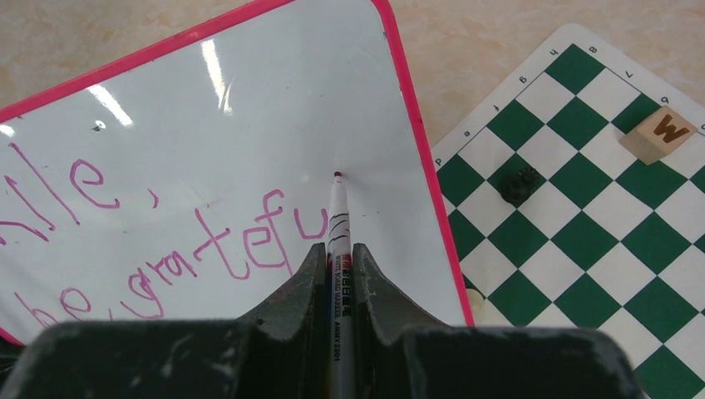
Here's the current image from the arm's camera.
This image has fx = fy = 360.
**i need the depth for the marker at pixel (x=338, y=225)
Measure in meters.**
0.149 m

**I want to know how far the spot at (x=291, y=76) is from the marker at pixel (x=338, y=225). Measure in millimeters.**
75 mm

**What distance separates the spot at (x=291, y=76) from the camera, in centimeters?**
16.8 cm

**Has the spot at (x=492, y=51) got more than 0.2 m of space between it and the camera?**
Yep

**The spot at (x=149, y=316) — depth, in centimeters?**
26.4 cm

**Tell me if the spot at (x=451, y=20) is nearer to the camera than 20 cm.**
Nope

